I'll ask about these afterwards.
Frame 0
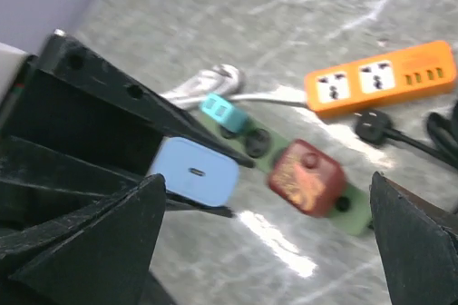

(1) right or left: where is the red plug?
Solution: Right.
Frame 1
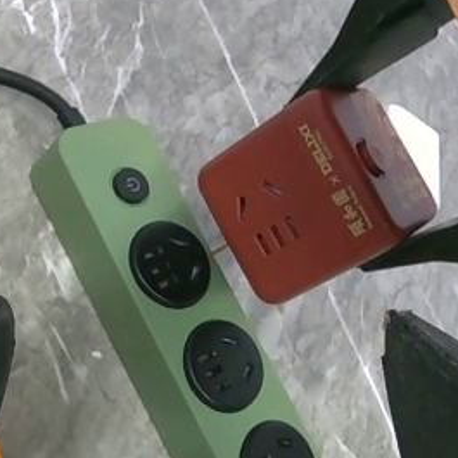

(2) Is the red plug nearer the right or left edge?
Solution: Right.
